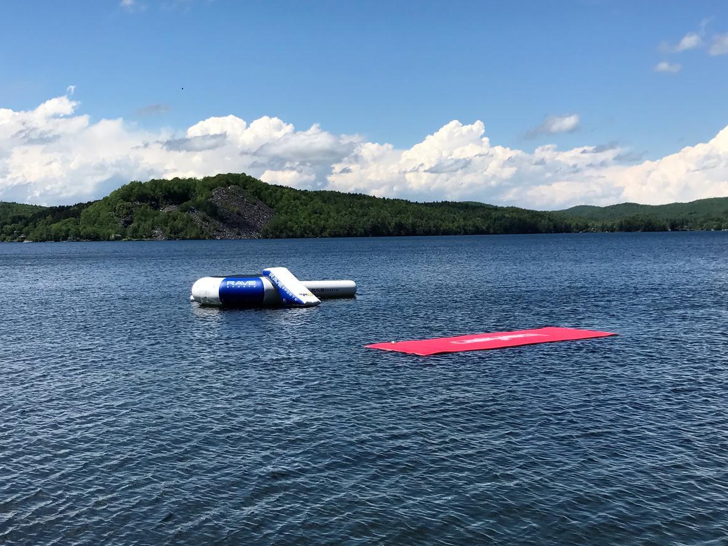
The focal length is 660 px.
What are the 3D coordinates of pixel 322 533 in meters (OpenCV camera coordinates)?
(-0.99, 6.17, 15.67)

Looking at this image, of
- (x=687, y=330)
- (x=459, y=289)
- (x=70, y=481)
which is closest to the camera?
(x=70, y=481)

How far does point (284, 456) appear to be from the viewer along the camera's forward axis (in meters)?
20.4

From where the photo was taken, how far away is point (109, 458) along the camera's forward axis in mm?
20443

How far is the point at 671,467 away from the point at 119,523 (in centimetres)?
1530

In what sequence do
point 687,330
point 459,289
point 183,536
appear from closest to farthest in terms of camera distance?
point 183,536 < point 687,330 < point 459,289

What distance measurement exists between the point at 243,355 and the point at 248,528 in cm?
2134

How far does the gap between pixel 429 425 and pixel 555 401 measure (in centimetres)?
602

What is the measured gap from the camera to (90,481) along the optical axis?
18.7 metres

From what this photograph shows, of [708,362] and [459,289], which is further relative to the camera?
[459,289]

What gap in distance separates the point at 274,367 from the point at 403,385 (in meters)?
7.67

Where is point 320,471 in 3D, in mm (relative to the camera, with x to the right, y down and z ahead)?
(-1265, 5785, 19269)

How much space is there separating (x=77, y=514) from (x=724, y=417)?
21659 mm

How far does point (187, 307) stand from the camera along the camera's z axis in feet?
196

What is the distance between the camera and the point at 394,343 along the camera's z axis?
39460mm

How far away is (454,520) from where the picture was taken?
53.2 ft

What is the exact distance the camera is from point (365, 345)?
39577mm

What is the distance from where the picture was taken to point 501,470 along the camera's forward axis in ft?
62.7

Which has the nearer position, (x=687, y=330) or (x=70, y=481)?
(x=70, y=481)

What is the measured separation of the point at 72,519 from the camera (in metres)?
16.4

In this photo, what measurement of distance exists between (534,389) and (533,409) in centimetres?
294

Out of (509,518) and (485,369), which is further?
(485,369)

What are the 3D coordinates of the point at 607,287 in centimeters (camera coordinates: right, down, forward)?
(2824, 166, 7699)
